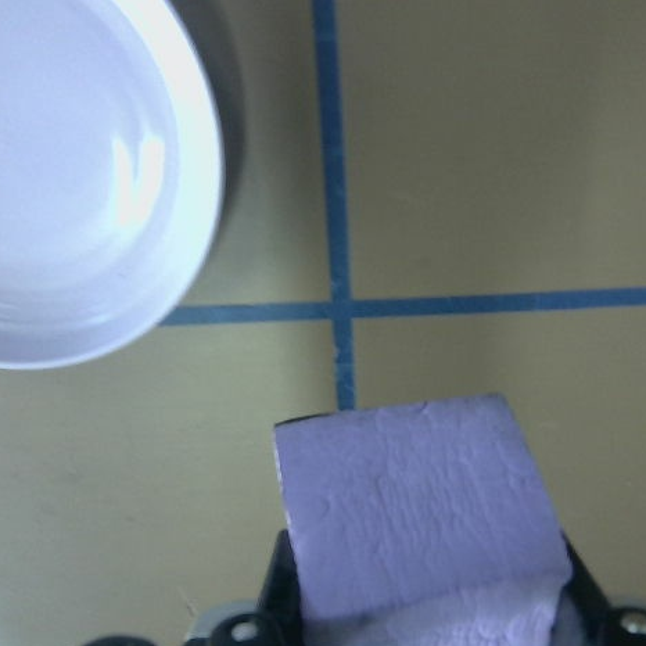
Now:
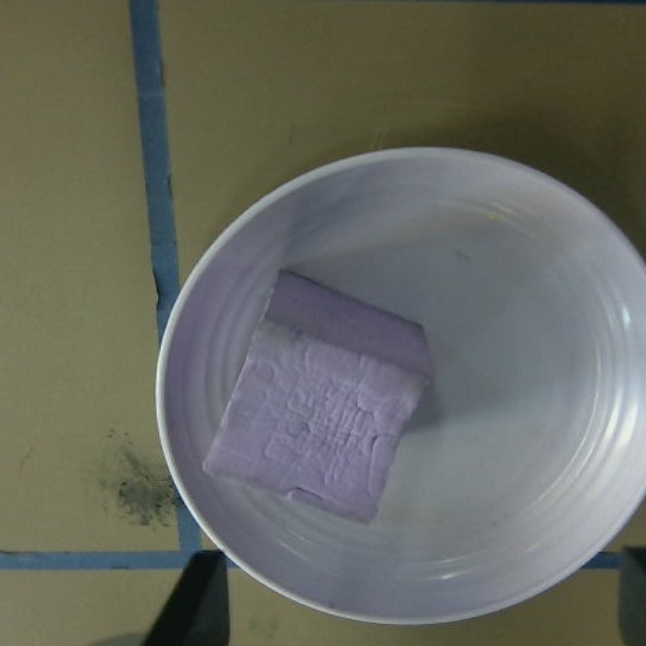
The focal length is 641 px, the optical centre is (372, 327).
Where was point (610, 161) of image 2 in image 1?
out of view
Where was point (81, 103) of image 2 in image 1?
out of view
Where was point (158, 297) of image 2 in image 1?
out of view
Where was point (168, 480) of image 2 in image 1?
out of view
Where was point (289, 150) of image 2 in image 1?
out of view
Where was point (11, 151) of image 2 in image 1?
out of view
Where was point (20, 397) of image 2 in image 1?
out of view
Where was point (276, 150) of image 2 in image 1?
out of view
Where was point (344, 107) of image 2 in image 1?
out of view
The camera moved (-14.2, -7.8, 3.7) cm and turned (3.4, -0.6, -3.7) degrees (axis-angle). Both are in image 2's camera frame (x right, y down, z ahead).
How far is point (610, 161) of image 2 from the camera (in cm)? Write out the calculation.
In image 1: out of view, so can't triangulate
Depth by eye ≈ 24.2 cm
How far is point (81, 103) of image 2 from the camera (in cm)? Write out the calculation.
In image 1: out of view, so can't triangulate
Depth by eye ≈ 23.3 cm
